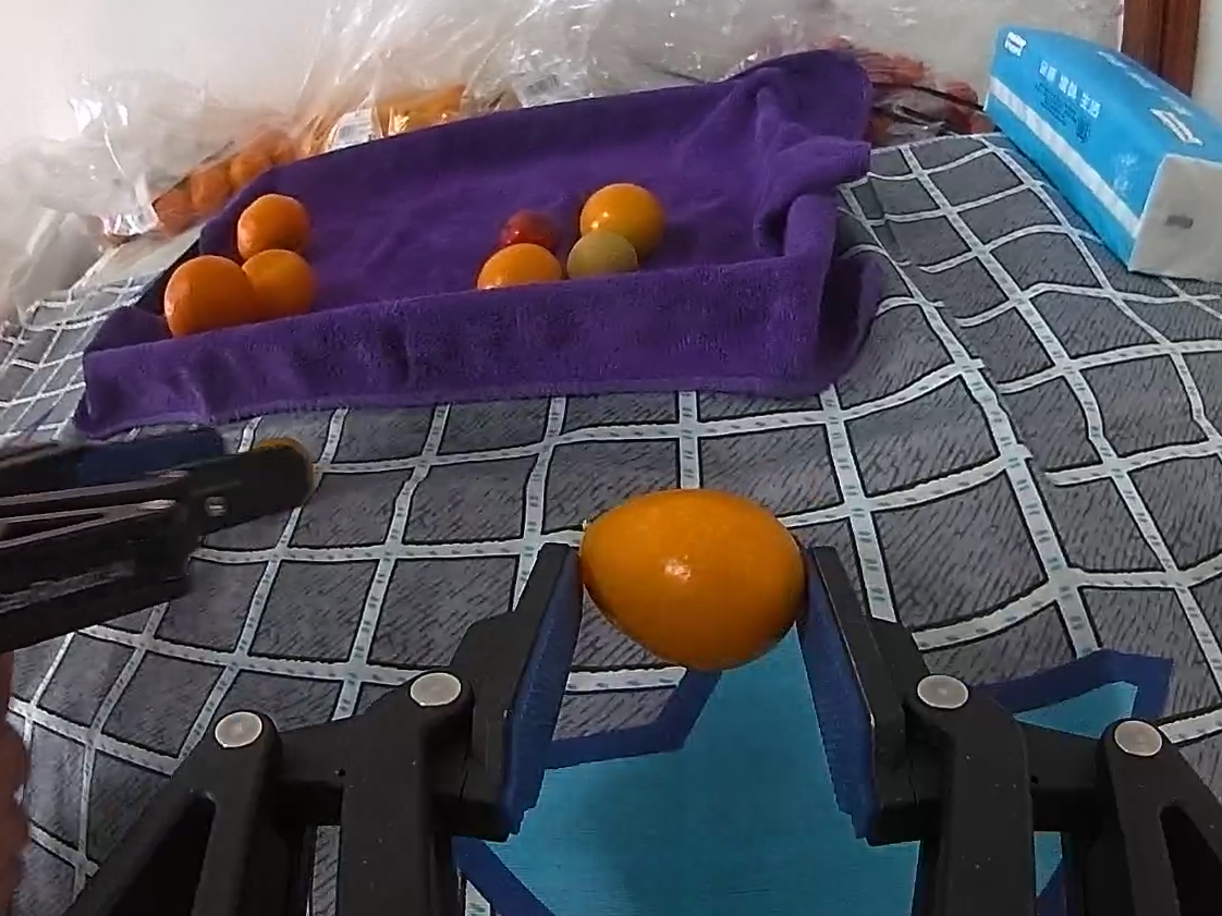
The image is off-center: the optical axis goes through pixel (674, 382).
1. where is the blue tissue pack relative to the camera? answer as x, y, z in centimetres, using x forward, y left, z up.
20.9, -16.9, 9.3
